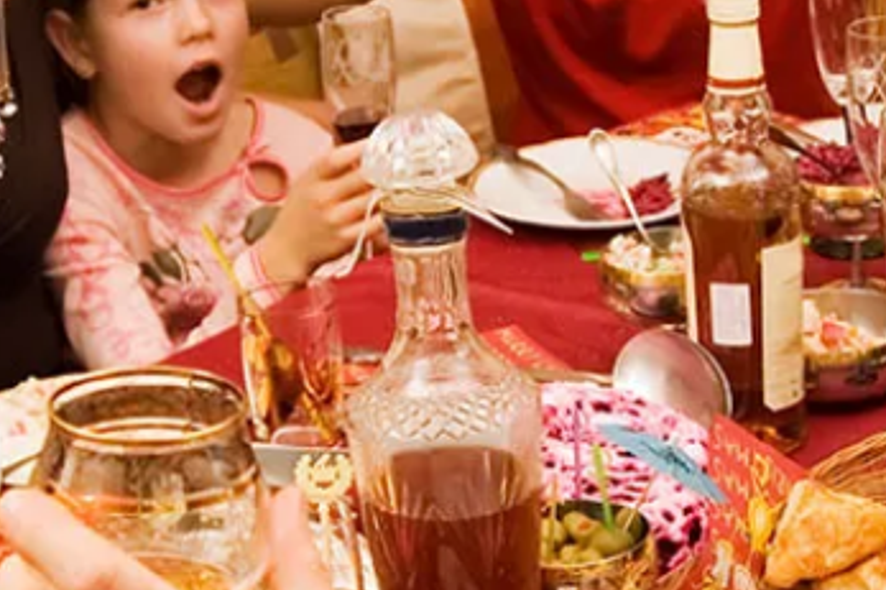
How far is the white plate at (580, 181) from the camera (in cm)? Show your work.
Edges: (473, 184), (677, 182)
True size across the line of sight ≈ 19.8 cm
Size in pixels = √((677 - 473)² + (184 - 182)²) = 204 px
Focal length ≈ 2470 px
Distance = focal length · true size / size in pixels = 2470 · 19.8 / 204 = 239.7 cm
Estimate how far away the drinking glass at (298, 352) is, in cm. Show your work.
Edges: (294, 286), (315, 445)
True size across the line of sight ≈ 11.9 cm
Size in pixels = √((315 - 294)² + (445 - 286)²) = 160 px
Distance = focal length · true size / size in pixels = 2470 · 11.9 / 160 = 183.7 cm
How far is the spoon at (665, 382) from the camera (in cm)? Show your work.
Edges: (617, 352), (731, 403)
True size across the line of sight ≈ 9.0 cm
Size in pixels = √((731 - 617)² + (403 - 352)²) = 125 px
Distance = focal length · true size / size in pixels = 2470 · 9.0 / 125 = 177.8 cm
